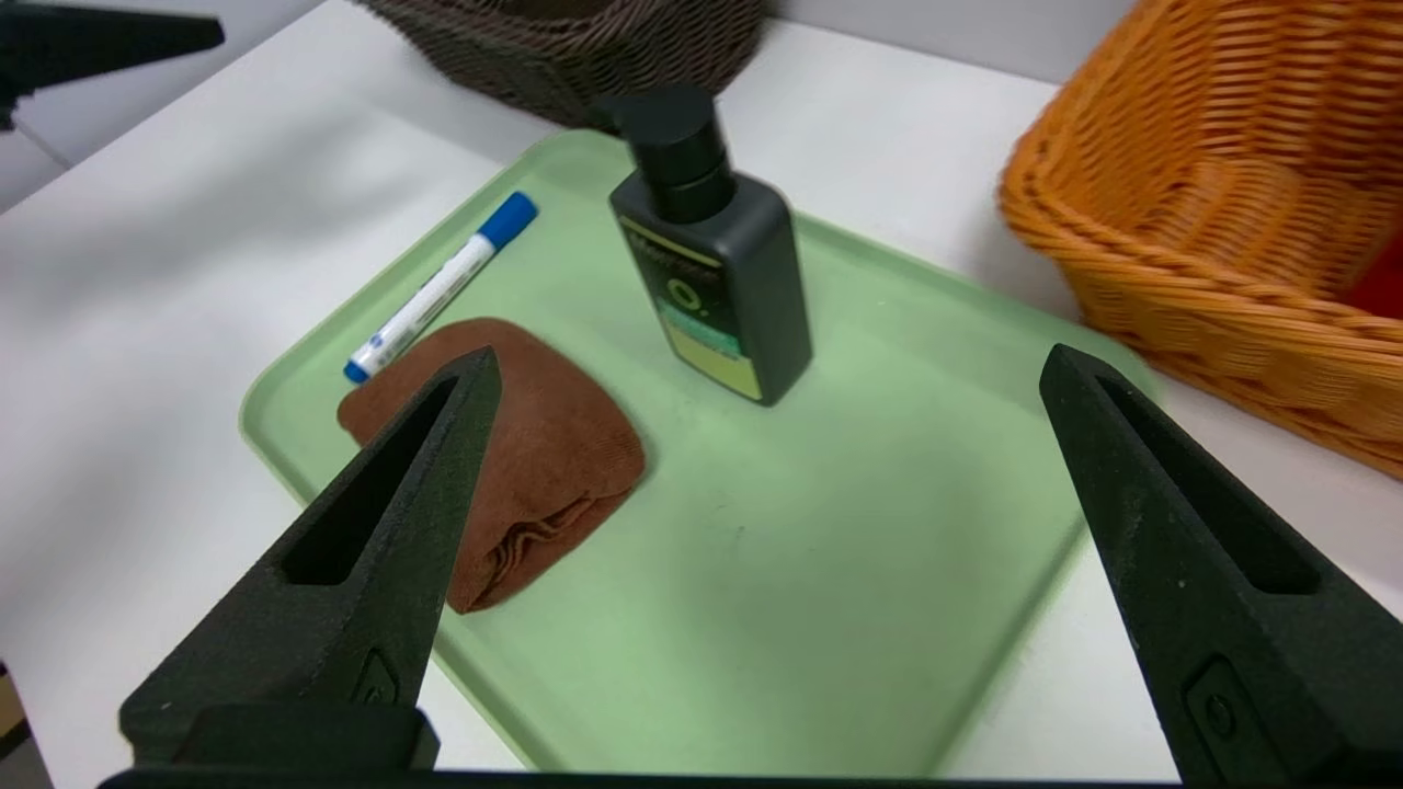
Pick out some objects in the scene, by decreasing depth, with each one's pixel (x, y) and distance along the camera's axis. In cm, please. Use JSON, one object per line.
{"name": "blue and white marker", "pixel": [517, 212], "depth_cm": 41.9}
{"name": "dark brown wicker basket", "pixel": [551, 59], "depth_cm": 36.5}
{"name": "orange wicker basket", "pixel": [1208, 189], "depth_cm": 32.9}
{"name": "brown cloth", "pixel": [562, 456], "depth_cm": 27.8}
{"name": "green tray", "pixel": [834, 578], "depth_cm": 27.3}
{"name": "black bottle", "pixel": [713, 246], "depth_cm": 24.0}

